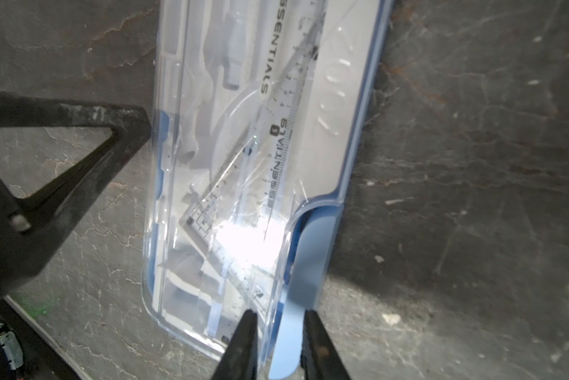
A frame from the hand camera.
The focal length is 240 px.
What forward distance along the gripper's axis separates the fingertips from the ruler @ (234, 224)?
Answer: 33 mm.
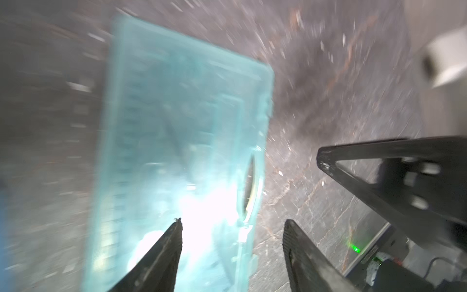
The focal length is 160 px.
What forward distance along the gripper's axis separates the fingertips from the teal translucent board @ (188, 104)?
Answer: 101 mm.
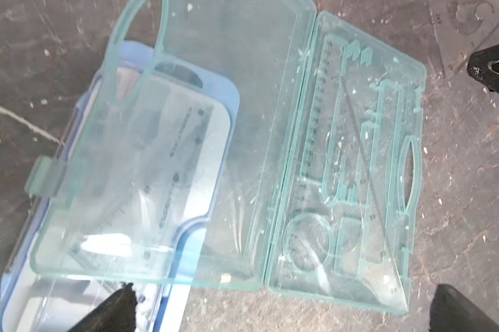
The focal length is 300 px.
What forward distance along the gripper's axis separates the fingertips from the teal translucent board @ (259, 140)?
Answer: 177 mm.
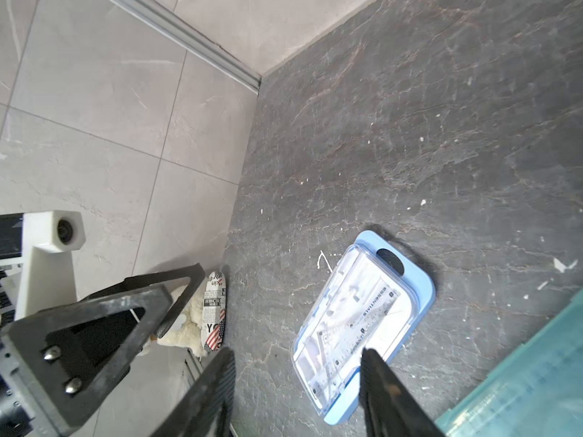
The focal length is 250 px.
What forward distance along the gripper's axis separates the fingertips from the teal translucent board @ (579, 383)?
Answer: 38 mm.
